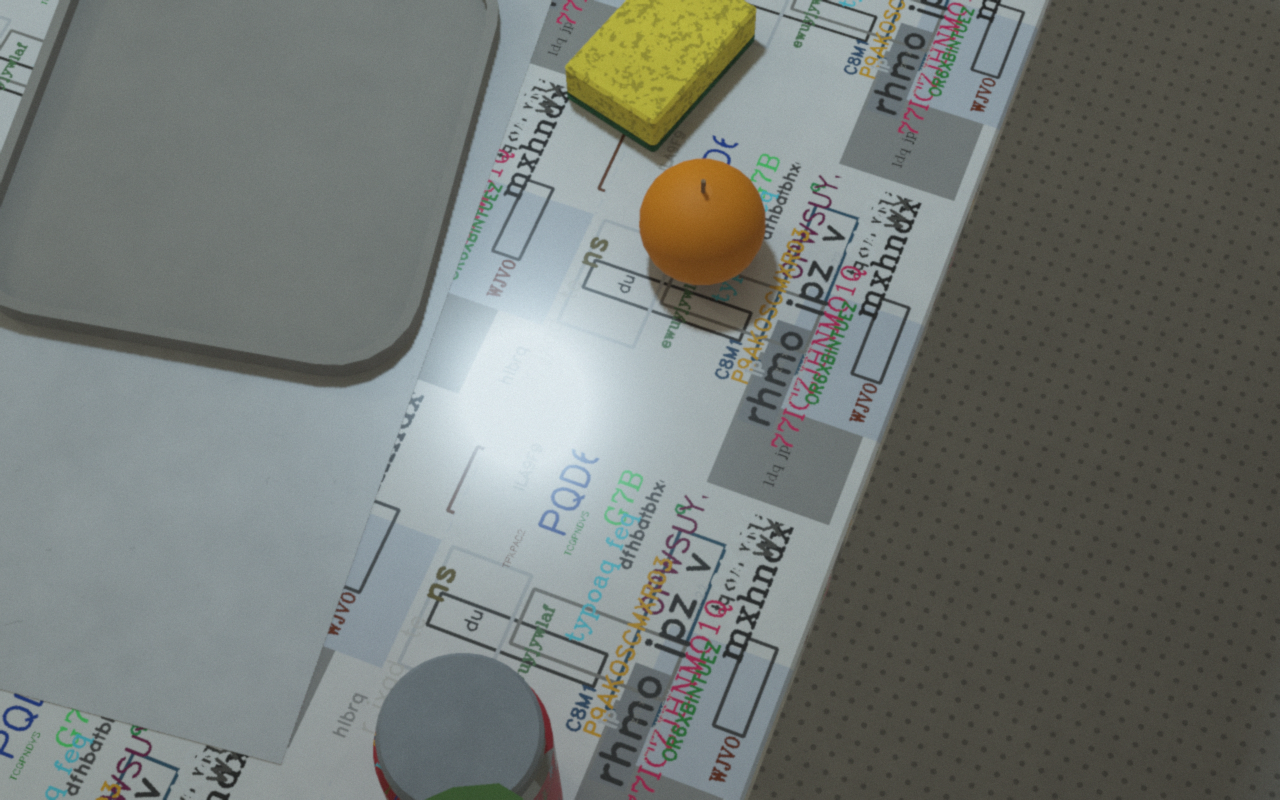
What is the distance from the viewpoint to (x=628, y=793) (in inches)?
41.12

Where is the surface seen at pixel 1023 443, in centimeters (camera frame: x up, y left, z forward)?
(-3.9, -34.4, 194.7)

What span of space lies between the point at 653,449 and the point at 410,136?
0.232 m

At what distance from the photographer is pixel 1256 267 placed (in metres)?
2.023

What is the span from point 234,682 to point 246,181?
28.7 centimetres

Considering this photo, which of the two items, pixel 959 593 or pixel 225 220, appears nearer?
pixel 225 220

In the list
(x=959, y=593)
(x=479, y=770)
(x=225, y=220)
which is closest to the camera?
(x=479, y=770)

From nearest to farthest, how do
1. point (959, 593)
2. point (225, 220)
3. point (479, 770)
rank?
1. point (479, 770)
2. point (225, 220)
3. point (959, 593)

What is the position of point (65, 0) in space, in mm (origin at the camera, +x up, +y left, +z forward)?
(227, 326, 1235)

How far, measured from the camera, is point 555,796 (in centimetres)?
97.4

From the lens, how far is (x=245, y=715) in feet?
3.488

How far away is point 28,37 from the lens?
1242 millimetres

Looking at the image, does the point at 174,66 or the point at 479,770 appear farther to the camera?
the point at 174,66

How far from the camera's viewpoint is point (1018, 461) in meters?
1.940

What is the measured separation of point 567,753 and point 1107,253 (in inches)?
44.45

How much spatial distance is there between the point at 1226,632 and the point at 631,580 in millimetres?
933

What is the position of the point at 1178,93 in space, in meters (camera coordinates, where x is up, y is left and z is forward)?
(0.297, -0.522, 2.109)

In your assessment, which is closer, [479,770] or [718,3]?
[479,770]

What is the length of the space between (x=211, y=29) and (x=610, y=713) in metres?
0.465

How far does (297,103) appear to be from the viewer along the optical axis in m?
1.215

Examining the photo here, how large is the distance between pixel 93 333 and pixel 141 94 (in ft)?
0.497

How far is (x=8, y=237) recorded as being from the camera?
3.870 feet

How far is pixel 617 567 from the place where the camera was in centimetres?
109.6
